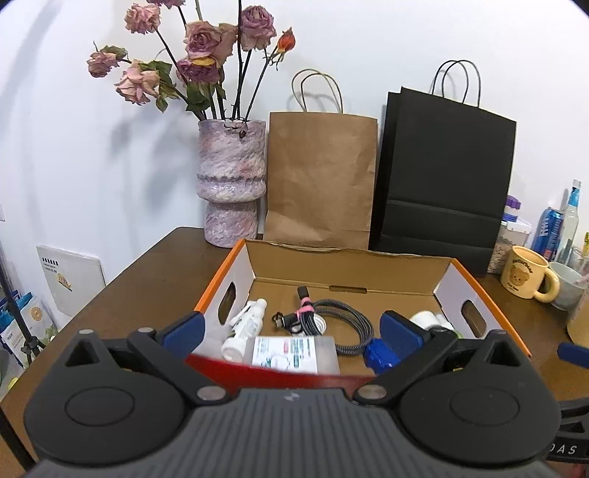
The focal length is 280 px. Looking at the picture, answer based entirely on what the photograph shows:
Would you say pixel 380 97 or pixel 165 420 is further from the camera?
pixel 380 97

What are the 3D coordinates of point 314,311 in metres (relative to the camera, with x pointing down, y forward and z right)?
(0.081, 0.329, 0.025)

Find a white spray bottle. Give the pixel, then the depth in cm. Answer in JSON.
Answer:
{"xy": [246, 323], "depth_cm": 28.3}

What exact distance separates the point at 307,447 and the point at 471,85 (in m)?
0.666

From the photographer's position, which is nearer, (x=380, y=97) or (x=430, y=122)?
(x=430, y=122)

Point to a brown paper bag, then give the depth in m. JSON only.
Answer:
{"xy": [320, 180], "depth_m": 0.494}

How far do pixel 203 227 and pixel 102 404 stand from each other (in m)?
0.615

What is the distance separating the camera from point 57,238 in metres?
0.716

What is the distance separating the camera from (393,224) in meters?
0.462

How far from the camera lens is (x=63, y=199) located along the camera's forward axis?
2.131 feet

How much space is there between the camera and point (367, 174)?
1.591ft

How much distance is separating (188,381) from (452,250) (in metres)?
0.519

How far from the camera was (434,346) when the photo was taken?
3.17 inches

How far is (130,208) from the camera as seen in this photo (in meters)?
0.637

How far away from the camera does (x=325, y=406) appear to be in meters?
0.054

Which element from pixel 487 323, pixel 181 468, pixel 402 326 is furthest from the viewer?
pixel 487 323

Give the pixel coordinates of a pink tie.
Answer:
(305, 305)

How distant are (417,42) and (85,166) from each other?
35.20 inches

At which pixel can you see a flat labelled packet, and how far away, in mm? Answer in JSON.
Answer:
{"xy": [287, 351], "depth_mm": 232}

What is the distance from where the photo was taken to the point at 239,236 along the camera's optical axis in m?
0.513

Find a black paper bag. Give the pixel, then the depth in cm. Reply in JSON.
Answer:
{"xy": [441, 176], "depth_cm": 42.0}

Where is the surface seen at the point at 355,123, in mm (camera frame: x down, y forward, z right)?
(-221, 456, 113)
